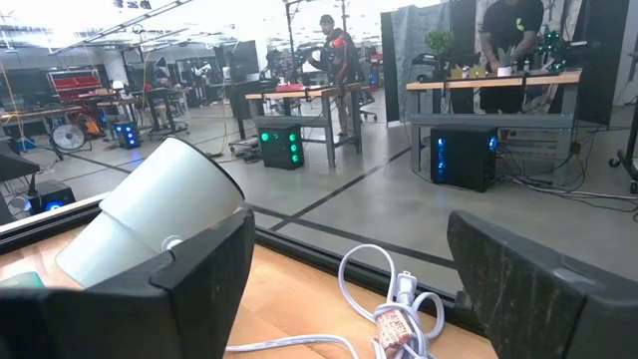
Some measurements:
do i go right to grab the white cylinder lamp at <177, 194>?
no
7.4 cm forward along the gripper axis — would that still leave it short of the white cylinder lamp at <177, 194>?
yes
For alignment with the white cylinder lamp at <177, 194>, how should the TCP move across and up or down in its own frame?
left 13.7 cm, down 5.7 cm
